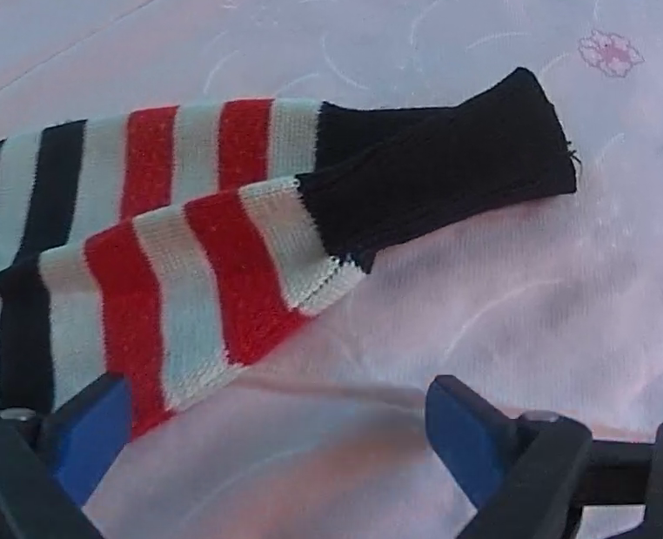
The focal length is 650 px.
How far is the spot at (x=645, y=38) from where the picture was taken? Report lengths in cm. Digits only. 22.8
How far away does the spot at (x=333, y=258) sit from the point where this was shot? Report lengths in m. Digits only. 0.173
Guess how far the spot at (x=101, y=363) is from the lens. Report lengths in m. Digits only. 0.167
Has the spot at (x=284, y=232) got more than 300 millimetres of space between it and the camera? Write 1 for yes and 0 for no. 0
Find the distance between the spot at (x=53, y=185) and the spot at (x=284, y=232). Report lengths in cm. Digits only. 8.8
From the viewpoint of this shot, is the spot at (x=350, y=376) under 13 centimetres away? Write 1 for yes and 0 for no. 0
